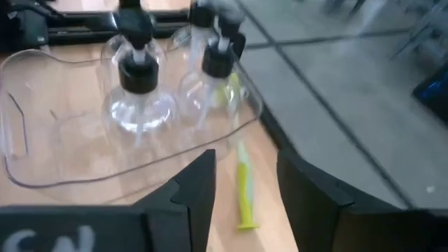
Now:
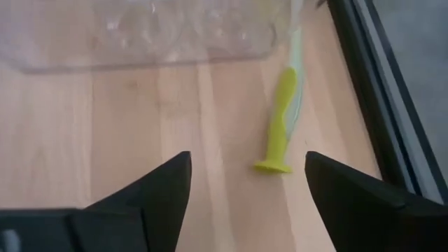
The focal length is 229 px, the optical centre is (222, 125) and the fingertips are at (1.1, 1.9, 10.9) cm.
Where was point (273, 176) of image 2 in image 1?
[250, 232]
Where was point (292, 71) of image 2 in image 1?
[243, 164]
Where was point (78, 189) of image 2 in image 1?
out of view
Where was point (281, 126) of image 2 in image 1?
[245, 202]
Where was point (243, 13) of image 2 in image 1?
[205, 135]
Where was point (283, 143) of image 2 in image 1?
[249, 211]
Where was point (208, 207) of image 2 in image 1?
out of view
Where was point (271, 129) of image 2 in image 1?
[240, 204]
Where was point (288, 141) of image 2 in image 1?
[252, 207]
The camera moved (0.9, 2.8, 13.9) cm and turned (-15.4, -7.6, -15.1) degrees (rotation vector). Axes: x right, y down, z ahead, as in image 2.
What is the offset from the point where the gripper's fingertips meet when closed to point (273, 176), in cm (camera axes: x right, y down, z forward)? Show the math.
In image 1: (250, 232)
Lens distortion: small, but the shift is too small to rely on once the turn is undone
Depth ~ 19.6 cm
Right of the camera = (x - centre x) * depth / focal length = (273 - 222) * 19.6 / 229 = 4.4 cm
Down from the camera = (y - centre y) * depth / focal length = (176 - 125) * 19.6 / 229 = 4.4 cm
From the fingertips = (right, down, depth) - fingertips = (4.4, 4.4, 19.6) - (1.1, 1.9, 10.9) = (3.3, 2.5, 8.7) cm
Is that point where the fingertips would close? no
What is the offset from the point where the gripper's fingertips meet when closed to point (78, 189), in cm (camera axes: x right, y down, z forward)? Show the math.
In image 1: out of view, so can't triangulate
Depth ~ 15.6 cm
Right of the camera = (x - centre x) * depth / focal length = (78 - 222) * 15.6 / 229 = -9.8 cm
Down from the camera = (y - centre y) * depth / focal length = (189 - 125) * 15.6 / 229 = 4.4 cm
From the fingertips = (right, down, depth) - fingertips = (-9.8, 4.4, 15.6) - (1.1, 1.9, 10.9) = (-10.9, 2.5, 4.7) cm
Is that point where the fingertips would close? no
